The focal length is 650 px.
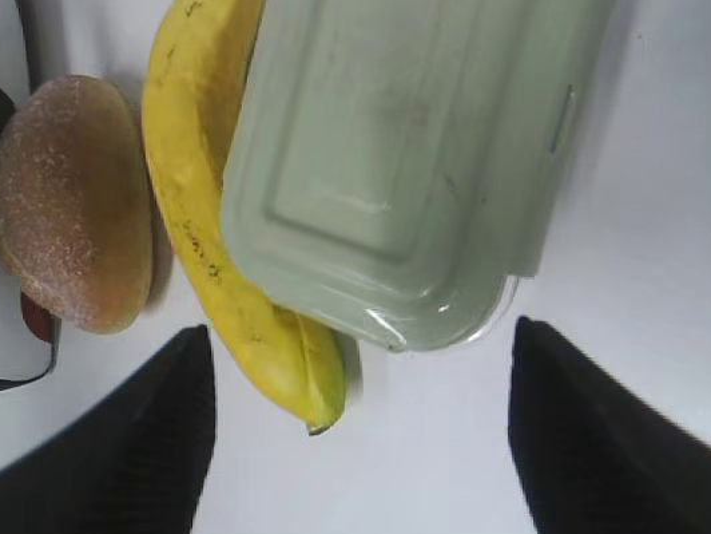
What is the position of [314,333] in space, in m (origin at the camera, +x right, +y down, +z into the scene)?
(-0.015, 0.024, 0.239)

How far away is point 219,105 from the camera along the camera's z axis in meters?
0.257

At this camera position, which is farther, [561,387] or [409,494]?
[409,494]

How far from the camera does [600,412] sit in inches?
3.42

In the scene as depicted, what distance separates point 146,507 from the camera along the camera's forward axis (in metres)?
0.089

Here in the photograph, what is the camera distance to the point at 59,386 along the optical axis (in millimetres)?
350

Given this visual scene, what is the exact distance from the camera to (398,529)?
247 millimetres

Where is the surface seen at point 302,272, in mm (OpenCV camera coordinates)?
(-16, 2, 195)

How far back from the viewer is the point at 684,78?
19.5 centimetres

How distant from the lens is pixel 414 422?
243 millimetres

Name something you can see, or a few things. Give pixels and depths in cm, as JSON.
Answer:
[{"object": "lunch box", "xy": [410, 134], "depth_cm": 17.6}]

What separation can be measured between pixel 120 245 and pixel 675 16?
22.2 centimetres

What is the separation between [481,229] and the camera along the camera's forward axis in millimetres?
168

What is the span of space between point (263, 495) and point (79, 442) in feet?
0.692

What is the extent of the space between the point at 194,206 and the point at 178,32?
0.227 ft

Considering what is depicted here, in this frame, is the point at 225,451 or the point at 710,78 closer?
the point at 710,78

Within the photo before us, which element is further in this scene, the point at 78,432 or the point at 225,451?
the point at 225,451

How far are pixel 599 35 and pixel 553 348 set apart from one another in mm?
99
